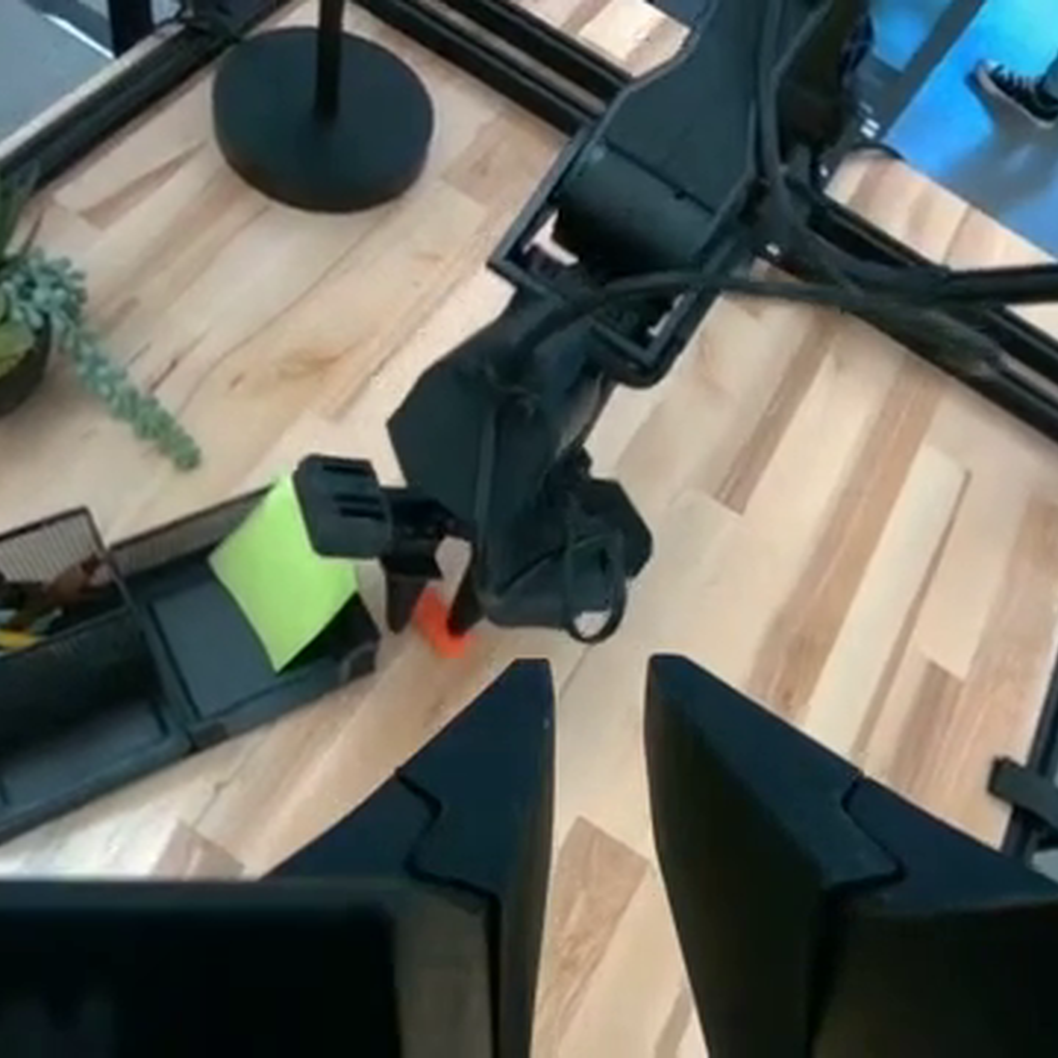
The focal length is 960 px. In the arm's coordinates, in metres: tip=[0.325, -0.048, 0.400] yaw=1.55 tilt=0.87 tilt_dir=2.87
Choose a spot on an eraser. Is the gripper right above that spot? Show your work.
Eraser: pixel (436, 618)
Spot straight below the gripper: (307, 957)
Error right in the picture ≈ 0.053 m
Error up in the picture ≈ 0.176 m
Picture right, in the arm's axes = (cos(yaw), sin(yaw)) = (cos(1.55), sin(1.55)) = (0.021, 1.000)
Picture up, in the arm's axes = (-sin(yaw), cos(yaw)) = (-1.000, 0.021)
Move = error right × picture right + error up × picture up = 0.053 × (0.021, 1.000) + 0.176 × (-1.000, 0.021) = (-0.175, 0.057) m
Target = tip + move = (0.325, -0.048) + (-0.175, 0.057) = (0.150, 0.009) m
Length of the move = √((-0.175)² + 0.057²) = 0.184 m
Lined up (within 0.02 m)? 0.184 ≥ 0.02, so no
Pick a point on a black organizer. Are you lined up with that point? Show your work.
Black organizer: pixel (130, 692)
Spot straight below the gripper: (307, 957)
Error right in the picture ≈ -0.102 m
Error up in the picture ≈ 0.121 m
Picture right, in the arm's axes = (cos(yaw), sin(yaw)) = (cos(1.55), sin(1.55)) = (0.021, 1.000)
Picture up, in the arm's axes = (-sin(yaw), cos(yaw)) = (-1.000, 0.021)
Move = error right × picture right + error up × picture up = -0.102 × (0.021, 1.000) + 0.121 × (-1.000, 0.021) = (-0.123, -0.099) m
Target = tip + move = (0.325, -0.048) + (-0.123, -0.099) = (0.202, -0.147) m
Length of the move = √((-0.123)² + (-0.099)²) = 0.158 m
Lined up (within 0.02 m)? 0.158 ≥ 0.02, so no
